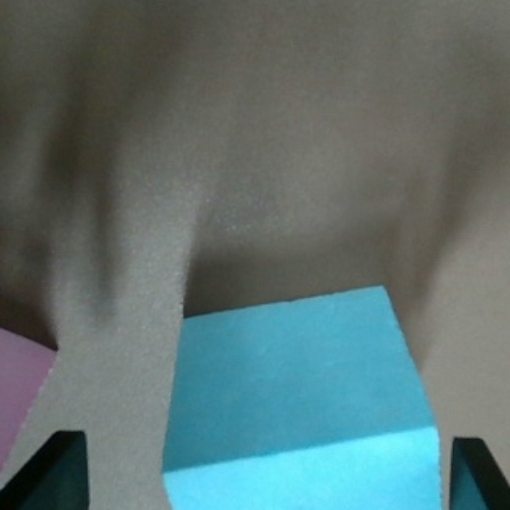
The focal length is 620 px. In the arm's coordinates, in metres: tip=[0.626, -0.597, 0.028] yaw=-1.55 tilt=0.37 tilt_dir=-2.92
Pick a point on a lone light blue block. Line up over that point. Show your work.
Lone light blue block: at (305, 459)
Where the gripper would land: (270, 468)
Offset right in the picture ≈ 0.009 m
Offset up in the picture ≈ 0.026 m
Picture right, in the arm's axes = (cos(yaw), sin(yaw)) = (cos(-1.55), sin(-1.55)) = (0.021, -1.000)
Picture up, in the arm's axes = (-sin(yaw), cos(yaw)) = (1.000, 0.021)
Move = offset right × picture right + offset up × picture up = 0.009 × (0.021, -1.000) + 0.026 × (1.000, 0.021) = (0.026, -0.008) m
Target = tip + move = (0.626, -0.597) + (0.026, -0.008) = (0.652, -0.605) m
Distance to move = √(0.026² + (-0.008)²) = 0.027 m
Lined up to begin with (within 0.02 m)? 0.027 ≥ 0.02, so no
